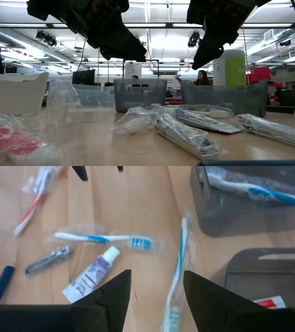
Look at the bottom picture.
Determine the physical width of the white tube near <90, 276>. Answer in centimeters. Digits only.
2.7
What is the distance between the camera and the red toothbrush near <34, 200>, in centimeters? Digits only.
26.7
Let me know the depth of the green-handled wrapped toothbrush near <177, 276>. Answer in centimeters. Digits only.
19.9
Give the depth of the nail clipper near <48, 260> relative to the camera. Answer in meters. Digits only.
0.227
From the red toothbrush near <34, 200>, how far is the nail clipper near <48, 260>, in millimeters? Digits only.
124
